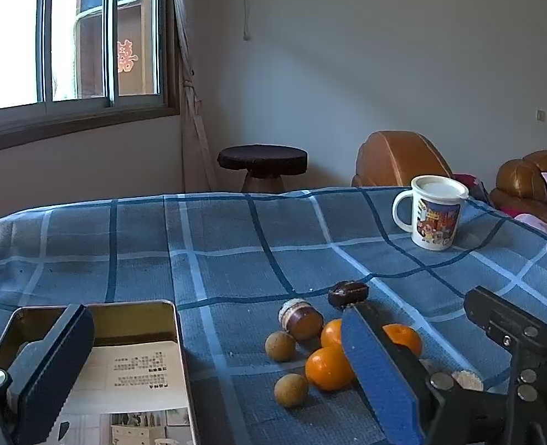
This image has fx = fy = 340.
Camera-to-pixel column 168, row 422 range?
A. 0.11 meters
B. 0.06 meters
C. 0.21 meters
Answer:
C
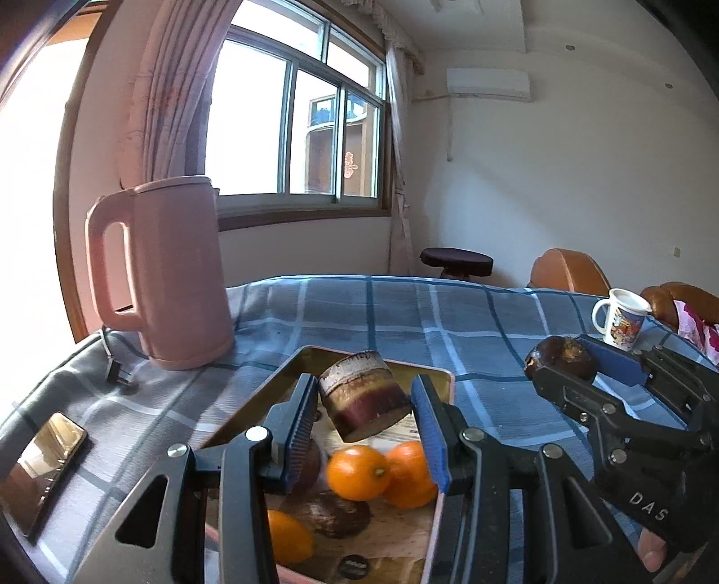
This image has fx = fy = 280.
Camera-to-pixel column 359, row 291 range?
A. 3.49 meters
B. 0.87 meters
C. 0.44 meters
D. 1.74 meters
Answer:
C
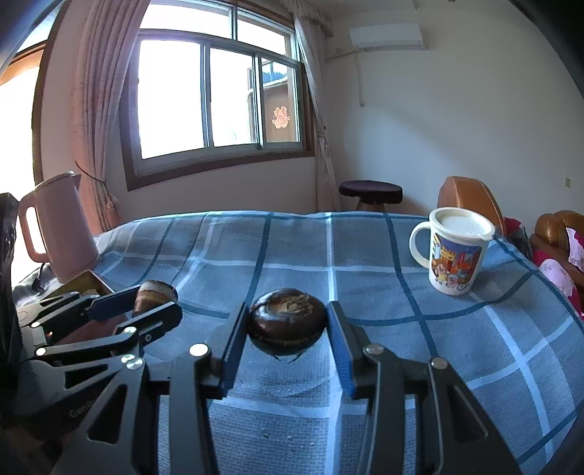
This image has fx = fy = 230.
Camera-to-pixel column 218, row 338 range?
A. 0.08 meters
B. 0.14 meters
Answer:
A
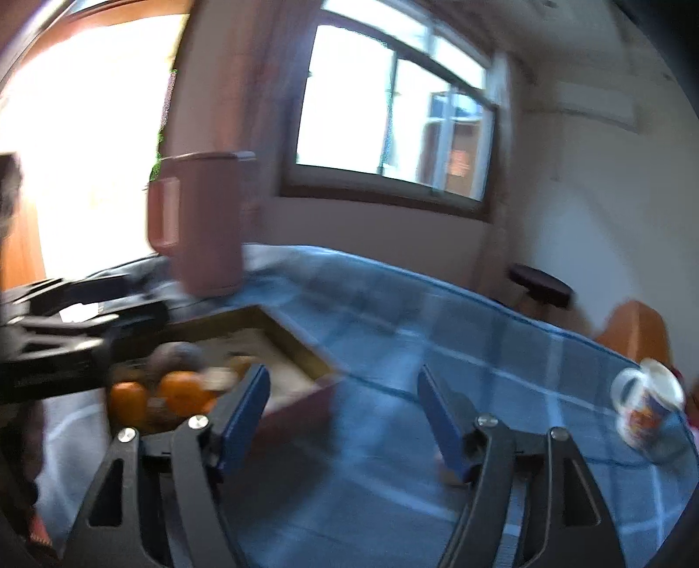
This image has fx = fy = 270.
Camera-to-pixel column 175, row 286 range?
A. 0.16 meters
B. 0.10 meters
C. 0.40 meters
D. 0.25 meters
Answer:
C
